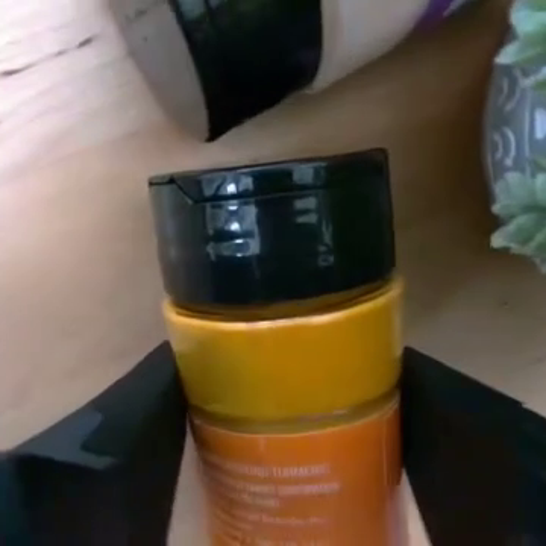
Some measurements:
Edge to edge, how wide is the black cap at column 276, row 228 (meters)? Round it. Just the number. 0.02
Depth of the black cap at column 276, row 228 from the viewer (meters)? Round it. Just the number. 0.08
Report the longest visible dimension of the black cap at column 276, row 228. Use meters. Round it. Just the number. 0.04
